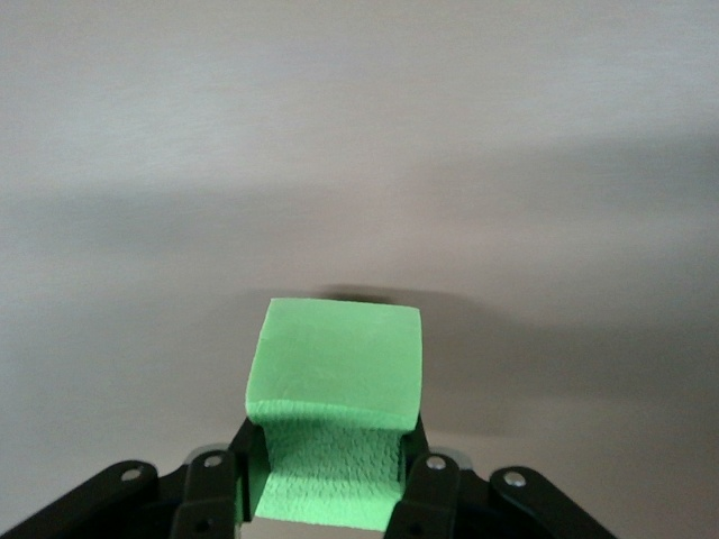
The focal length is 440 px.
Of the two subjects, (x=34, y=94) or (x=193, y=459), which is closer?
(x=193, y=459)

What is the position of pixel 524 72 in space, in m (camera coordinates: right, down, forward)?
(0.064, -0.081, 0.173)

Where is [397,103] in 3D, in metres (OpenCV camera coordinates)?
(0.014, -0.071, 0.182)

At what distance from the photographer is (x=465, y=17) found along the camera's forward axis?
170 millimetres

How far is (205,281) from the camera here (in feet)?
0.708

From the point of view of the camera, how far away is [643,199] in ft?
0.591

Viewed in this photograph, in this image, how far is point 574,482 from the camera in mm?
221

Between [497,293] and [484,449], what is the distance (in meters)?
0.085

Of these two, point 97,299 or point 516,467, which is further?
point 97,299

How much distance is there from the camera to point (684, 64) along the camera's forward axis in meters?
0.165

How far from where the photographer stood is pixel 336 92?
0.184 meters

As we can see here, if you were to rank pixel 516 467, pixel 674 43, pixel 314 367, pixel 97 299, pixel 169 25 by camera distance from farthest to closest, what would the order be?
pixel 97 299, pixel 169 25, pixel 674 43, pixel 314 367, pixel 516 467

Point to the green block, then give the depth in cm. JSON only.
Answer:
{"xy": [335, 387], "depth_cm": 13.3}

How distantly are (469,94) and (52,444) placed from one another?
29.9 centimetres

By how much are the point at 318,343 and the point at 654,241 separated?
0.487 ft

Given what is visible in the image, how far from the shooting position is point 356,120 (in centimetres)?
18.6

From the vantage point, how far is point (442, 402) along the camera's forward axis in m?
0.218

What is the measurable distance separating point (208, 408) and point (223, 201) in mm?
114
